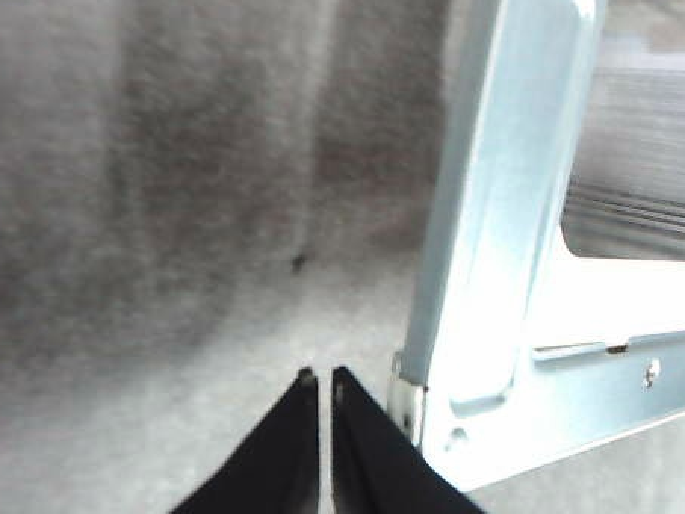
distance the open door @ 504,241 and the spot at pixel 605,430
In centimetres, please. Digits only. Answer: 6.4
what is distance between the spot at pixel 661,192 and the spot at pixel 533,112
In centimetres, please. Digits only. Answer: 16.0
If I'm looking through this camera, how far away is the open door @ 504,241 in centimetres? Digits only. Answer: 11.6
depth check: the spot at pixel 548,221 vs the spot at pixel 605,430, which is farther Answer: spot at pixel 605,430
